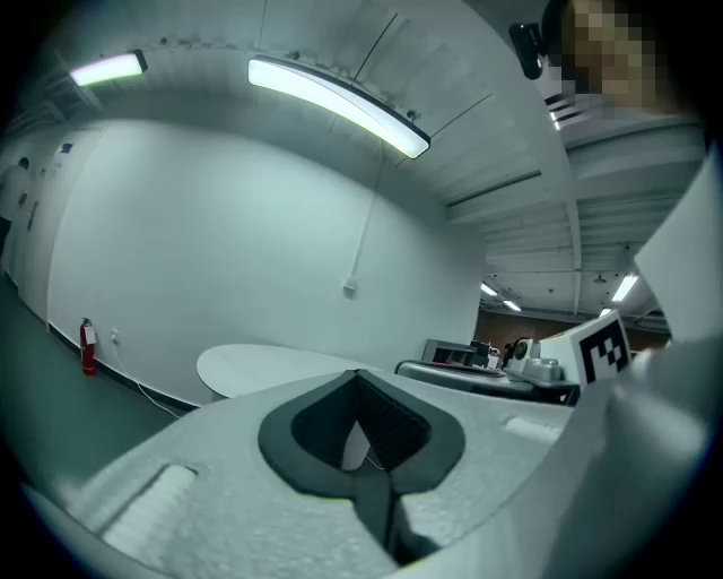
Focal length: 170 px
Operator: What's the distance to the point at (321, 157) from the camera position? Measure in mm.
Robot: It's about 1156 mm away.
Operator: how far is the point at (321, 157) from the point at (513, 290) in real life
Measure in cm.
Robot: Roughly 569.5 cm in a straight line.
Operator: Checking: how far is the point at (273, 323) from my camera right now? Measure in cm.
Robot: I'd say 107.8 cm.
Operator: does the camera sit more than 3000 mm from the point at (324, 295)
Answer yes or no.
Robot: No.
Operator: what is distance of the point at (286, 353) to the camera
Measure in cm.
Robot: 102.9 cm, roughly.
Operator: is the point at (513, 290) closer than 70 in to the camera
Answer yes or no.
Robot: No.
